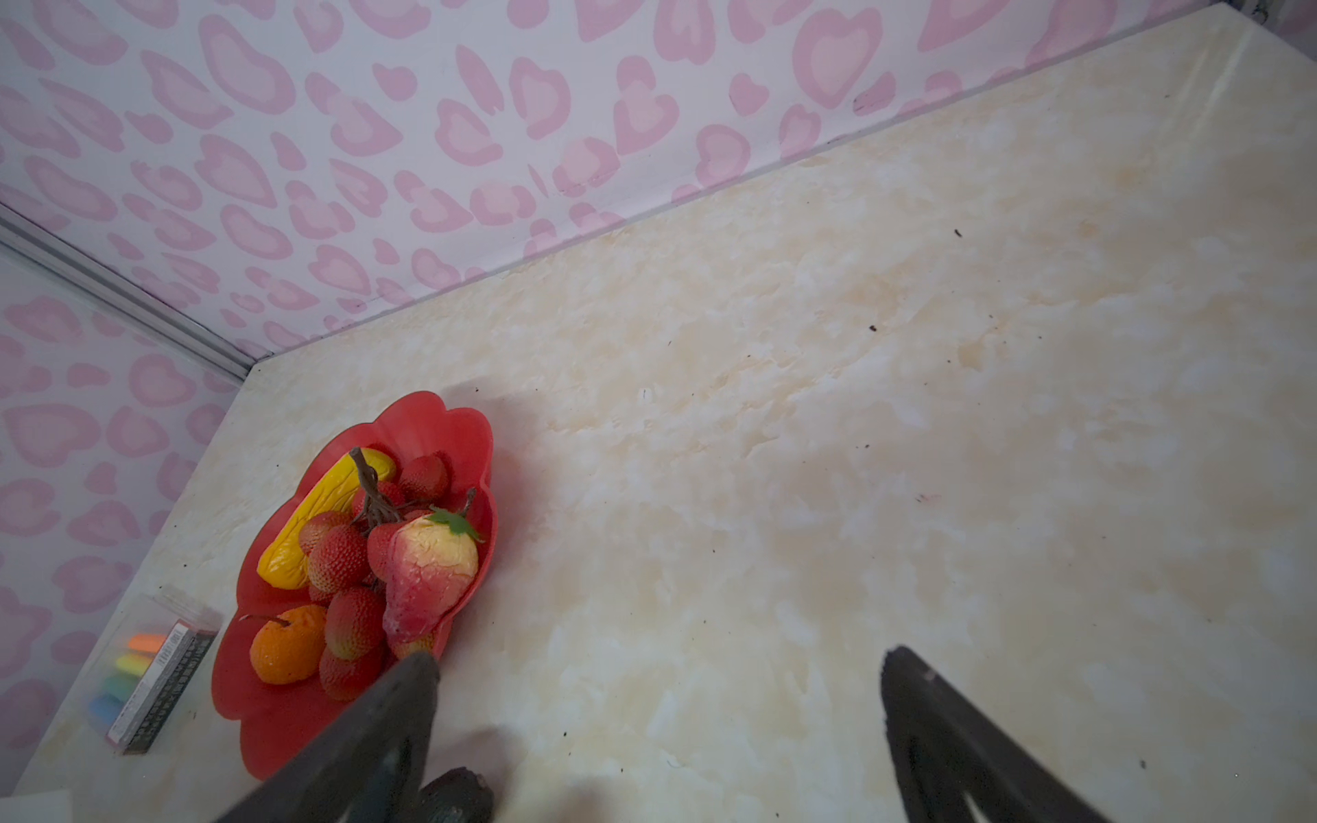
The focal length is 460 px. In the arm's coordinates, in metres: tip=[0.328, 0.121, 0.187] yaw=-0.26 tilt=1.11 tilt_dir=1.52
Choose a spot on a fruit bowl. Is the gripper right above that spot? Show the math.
Fruit bowl: pixel (285, 715)
Where the gripper would land: (791, 718)
Offset right in the image ≈ -0.325 m
Offset up in the image ≈ 0.010 m
Image right, in the arm's axes = (cos(yaw), sin(yaw)) = (cos(-0.26), sin(-0.26)) = (0.966, -0.257)
Image up, in the arm's axes = (-sin(yaw), cos(yaw)) = (0.257, 0.966)
Move = offset right × image right + offset up × image up = -0.325 × (0.966, -0.257) + 0.010 × (0.257, 0.966) = (-0.311, 0.093) m
Target = tip + move = (0.328, 0.121) + (-0.311, 0.093) = (0.017, 0.214) m
Distance to move = √((-0.311)² + 0.093²) = 0.325 m
Lined up (within 0.02 m)? 0.325 ≥ 0.02, so no
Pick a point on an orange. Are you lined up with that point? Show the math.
Orange: pixel (285, 647)
Where the gripper would land: (791, 718)
Offset right in the image ≈ -0.331 m
Offset up in the image ≈ 0.047 m
Image right, in the arm's axes = (cos(yaw), sin(yaw)) = (cos(-0.26), sin(-0.26)) = (0.966, -0.257)
Image up, in the arm's axes = (-sin(yaw), cos(yaw)) = (0.257, 0.966)
Move = offset right × image right + offset up × image up = -0.331 × (0.966, -0.257) + 0.047 × (0.257, 0.966) = (-0.308, 0.130) m
Target = tip + move = (0.328, 0.121) + (-0.308, 0.130) = (0.020, 0.251) m
Distance to move = √((-0.308)² + 0.130²) = 0.334 m
Lined up (within 0.02 m)? 0.334 ≥ 0.02, so no
